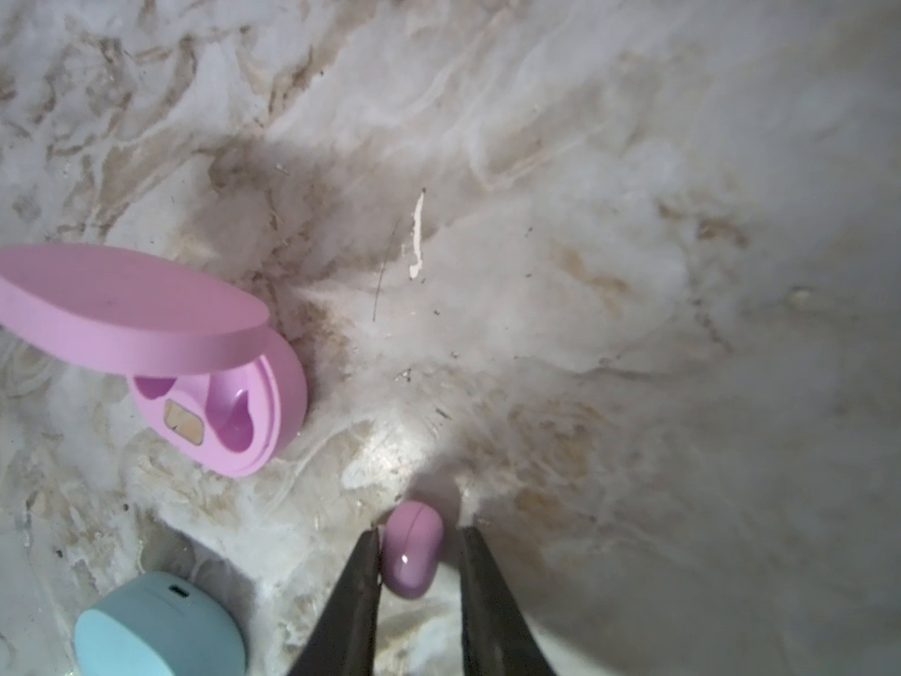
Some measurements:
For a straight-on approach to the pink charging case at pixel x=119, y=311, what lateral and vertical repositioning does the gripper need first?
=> 0.052 m left; 0.061 m up
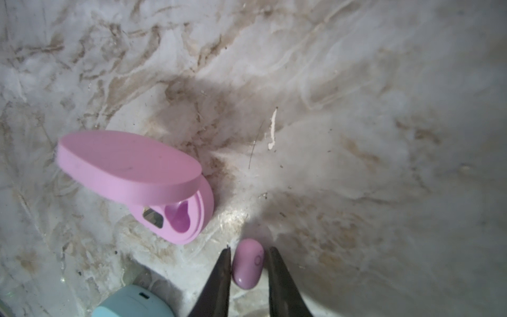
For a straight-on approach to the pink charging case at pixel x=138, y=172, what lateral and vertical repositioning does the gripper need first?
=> 0.037 m left; 0.055 m up
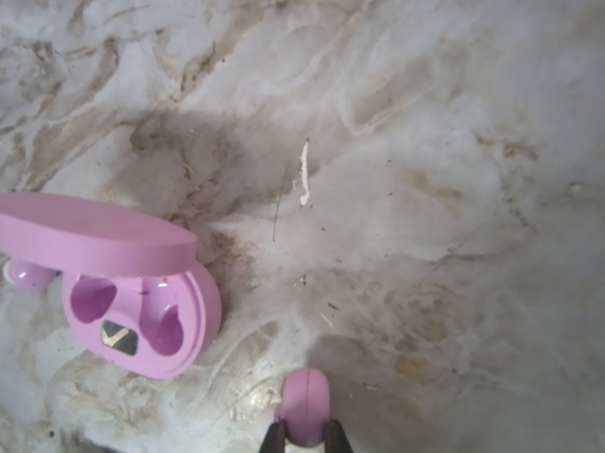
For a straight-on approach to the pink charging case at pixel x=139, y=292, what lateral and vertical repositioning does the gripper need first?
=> 0.053 m left; 0.030 m up
